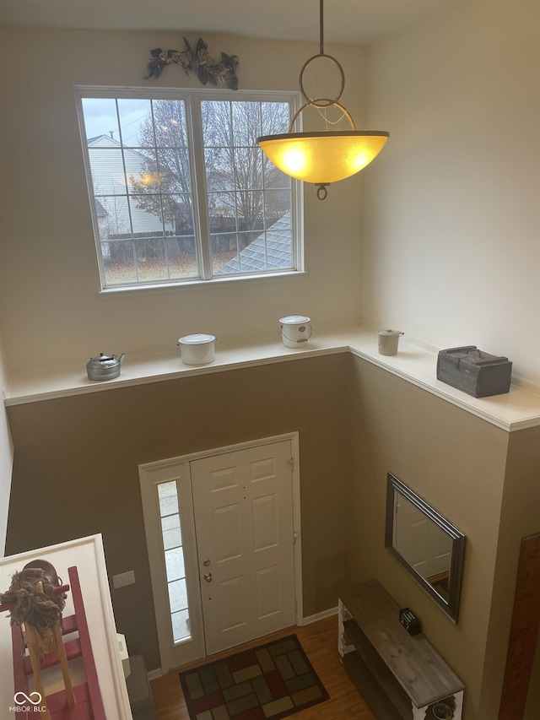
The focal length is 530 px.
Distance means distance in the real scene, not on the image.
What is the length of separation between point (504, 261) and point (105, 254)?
2.74 meters

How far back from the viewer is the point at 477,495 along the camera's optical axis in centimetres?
300

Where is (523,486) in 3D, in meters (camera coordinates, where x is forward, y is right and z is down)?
(2.87, 1.38, 0.69)

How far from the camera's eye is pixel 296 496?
14.3 feet

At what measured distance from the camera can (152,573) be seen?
4.02 metres

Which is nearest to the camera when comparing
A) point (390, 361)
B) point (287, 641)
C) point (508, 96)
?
point (508, 96)

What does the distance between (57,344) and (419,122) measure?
118 inches

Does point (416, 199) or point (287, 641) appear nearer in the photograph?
point (416, 199)

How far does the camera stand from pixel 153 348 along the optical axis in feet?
13.4

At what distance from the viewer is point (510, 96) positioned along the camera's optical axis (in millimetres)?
2926

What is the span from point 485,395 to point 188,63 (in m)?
2.98

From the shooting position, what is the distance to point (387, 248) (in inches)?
166

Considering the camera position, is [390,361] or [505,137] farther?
[390,361]

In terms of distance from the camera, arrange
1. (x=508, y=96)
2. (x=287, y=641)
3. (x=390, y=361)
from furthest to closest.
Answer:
1. (x=287, y=641)
2. (x=390, y=361)
3. (x=508, y=96)

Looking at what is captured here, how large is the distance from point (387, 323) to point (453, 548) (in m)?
1.85

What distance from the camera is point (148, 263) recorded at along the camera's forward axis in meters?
4.04

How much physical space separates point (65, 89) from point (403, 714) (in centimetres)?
464

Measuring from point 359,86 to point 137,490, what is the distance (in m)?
3.56

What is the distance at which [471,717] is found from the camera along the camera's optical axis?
3.26 metres

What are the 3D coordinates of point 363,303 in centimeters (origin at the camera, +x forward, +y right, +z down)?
(466, 83, -50)

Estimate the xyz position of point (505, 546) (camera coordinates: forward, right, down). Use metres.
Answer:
(2.93, 1.31, 1.04)

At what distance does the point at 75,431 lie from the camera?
3557mm

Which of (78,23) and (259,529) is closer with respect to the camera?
(78,23)
